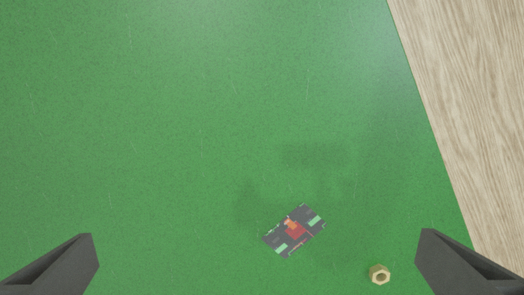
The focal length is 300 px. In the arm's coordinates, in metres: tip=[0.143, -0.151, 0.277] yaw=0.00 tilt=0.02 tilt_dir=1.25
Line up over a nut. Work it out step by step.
Nut: at (380, 277)
Where the gripper would land: (250, 102)
Gap right in the image ≈ 0.198 m
Gap up in the image ≈ -0.272 m
Image right, in the arm's axes = (cos(yaw), sin(yaw)) = (cos(0.00), sin(0.00)) = (1.000, 0.000)
Image up, in the arm's axes = (-sin(yaw), cos(yaw)) = (0.000, 1.000)
Move = gap right * image right + gap up * image up = 0.198 * (1.000, 0.000) + (-0.272) * (0.000, 1.000) = (0.198, -0.272) m
Target = tip + move = (0.143, -0.151) + (0.198, -0.272) = (0.341, -0.423) m
Length of the move = sqrt(0.198^2 + (-0.272)^2) = 0.336 m
Lined up before the move (within 0.02 m)? 0.336 >= 0.02, so no
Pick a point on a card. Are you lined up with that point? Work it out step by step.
Card: at (294, 231)
Where the gripper would land: (250, 102)
Gap right in the image ≈ 0.061 m
Gap up in the image ≈ -0.189 m
Image right, in the arm's axes = (cos(yaw), sin(yaw)) = (cos(0.00), sin(0.00)) = (1.000, 0.000)
Image up, in the arm's axes = (-sin(yaw), cos(yaw)) = (0.000, 1.000)
Move = gap right * image right + gap up * image up = 0.061 * (1.000, 0.000) + (-0.189) * (0.000, 1.000) = (0.061, -0.189) m
Target = tip + move = (0.143, -0.151) + (0.061, -0.189) = (0.204, -0.340) m
Length of the move = sqrt(0.061^2 + (-0.189)^2) = 0.199 m
Lined up (within 0.02 m)? 0.199 >= 0.02, so no
